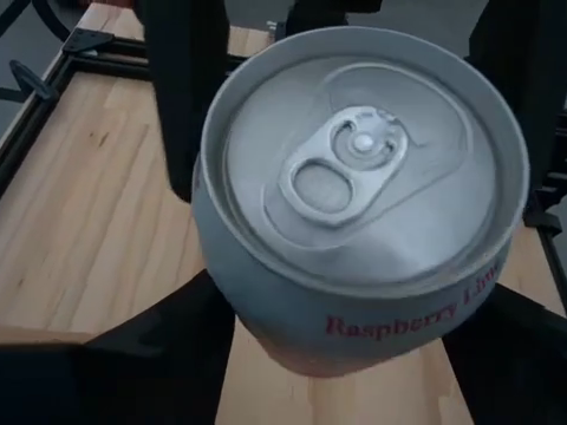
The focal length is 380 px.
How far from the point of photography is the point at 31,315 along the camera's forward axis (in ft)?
1.321

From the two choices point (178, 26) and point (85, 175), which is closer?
point (178, 26)

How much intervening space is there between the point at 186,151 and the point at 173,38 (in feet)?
0.078

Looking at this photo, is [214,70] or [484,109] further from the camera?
[214,70]

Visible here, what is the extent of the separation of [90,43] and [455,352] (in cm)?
69.0

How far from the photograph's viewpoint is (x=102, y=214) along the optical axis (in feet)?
1.567

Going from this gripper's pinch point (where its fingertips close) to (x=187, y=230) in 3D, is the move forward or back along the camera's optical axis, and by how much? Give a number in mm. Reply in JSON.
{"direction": "forward", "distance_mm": 371}

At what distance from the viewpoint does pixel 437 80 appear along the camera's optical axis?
0.207 feet

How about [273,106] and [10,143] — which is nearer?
[273,106]

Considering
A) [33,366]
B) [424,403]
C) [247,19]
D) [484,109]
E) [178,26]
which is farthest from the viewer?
[247,19]

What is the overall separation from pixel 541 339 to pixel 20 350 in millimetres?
73

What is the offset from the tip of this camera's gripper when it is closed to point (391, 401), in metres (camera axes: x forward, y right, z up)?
(0.285, 0.097, -0.180)

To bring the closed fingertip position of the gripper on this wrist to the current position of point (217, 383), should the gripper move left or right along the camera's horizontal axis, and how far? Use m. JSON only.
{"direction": "left", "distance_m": 0.032}

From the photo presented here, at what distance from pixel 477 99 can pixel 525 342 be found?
43mm

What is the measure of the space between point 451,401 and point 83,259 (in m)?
0.438

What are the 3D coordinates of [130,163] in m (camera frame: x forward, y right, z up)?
(0.524, -0.203, 0.066)

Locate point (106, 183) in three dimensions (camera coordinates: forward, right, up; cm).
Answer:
(50.2, -22.5, 3.7)

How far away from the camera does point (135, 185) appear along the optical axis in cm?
50.5

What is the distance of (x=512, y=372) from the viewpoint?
2.70 inches

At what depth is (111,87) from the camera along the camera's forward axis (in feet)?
1.962

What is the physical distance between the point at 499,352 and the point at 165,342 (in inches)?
2.45

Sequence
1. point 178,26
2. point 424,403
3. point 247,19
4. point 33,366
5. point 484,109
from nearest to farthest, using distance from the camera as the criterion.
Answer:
point 33,366
point 484,109
point 178,26
point 424,403
point 247,19

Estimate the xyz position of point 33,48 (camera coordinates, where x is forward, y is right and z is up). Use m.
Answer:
(1.819, -1.142, 0.751)

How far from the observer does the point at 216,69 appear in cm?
9.1

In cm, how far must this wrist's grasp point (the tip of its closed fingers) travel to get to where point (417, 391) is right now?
36.5

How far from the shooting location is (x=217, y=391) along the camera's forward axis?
0.085 m

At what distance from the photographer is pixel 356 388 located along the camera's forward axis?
39.7cm
